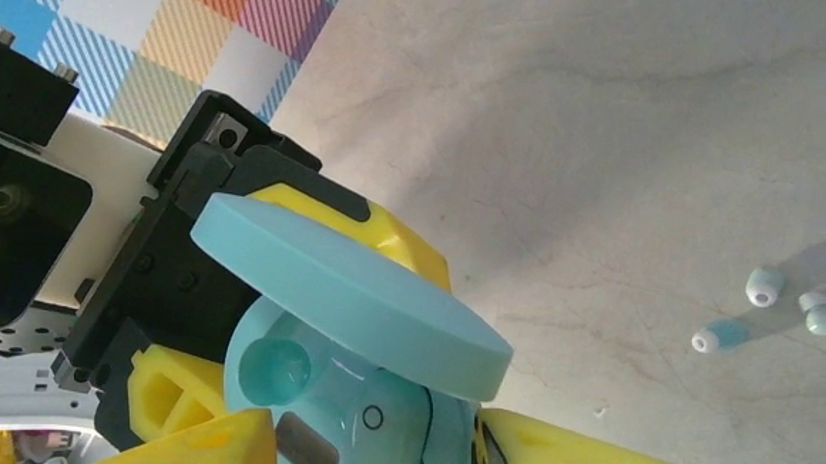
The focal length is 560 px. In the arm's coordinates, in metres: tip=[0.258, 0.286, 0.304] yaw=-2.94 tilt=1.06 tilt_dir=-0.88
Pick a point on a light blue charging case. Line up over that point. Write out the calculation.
Light blue charging case: pixel (343, 320)
Where the gripper would land: (390, 439)
Offset right in the picture ≈ 0.016 m (measured in the arm's xy plane; from this camera angle, the point appears left of the landing spot)
Offset up in the picture ≈ 0.012 m
Picture right, in the arm's axes = (cos(yaw), sin(yaw)) = (cos(-2.94), sin(-2.94)) = (-0.980, -0.200)
Picture up, in the arm's axes = (-sin(yaw), cos(yaw)) = (0.200, -0.980)
Move = offset right × picture right + offset up × picture up = 0.016 × (-0.980, -0.200) + 0.012 × (0.200, -0.980) = (-0.013, -0.015) m
New position = tip + move = (0.258, 0.286) + (-0.013, -0.015) = (0.245, 0.271) m
Length of the move = √((-0.013)² + (-0.015)²) = 0.01985 m
Lined up to begin with (within 0.02 m)? 0.01985 < 0.02, so yes
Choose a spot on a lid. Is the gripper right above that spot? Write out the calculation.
Lid: pixel (380, 310)
Where the gripper would land: (390, 439)
Offset right in the picture ≈ 0.020 m
Offset up in the picture ≈ 0.013 m
Picture right, in the arm's axes = (cos(yaw), sin(yaw)) = (cos(-2.94), sin(-2.94)) = (-0.980, -0.200)
Picture up, in the arm's axes = (-sin(yaw), cos(yaw)) = (0.200, -0.980)
Move = offset right × picture right + offset up × picture up = 0.020 × (-0.980, -0.200) + 0.013 × (0.200, -0.980) = (-0.017, -0.017) m
New position = tip + move = (0.258, 0.286) + (-0.017, -0.017) = (0.241, 0.269) m
Length of the move = √((-0.017)² + (-0.017)²) = 0.024 m
Lined up (within 0.02 m)? 0.024 ≥ 0.02, so no
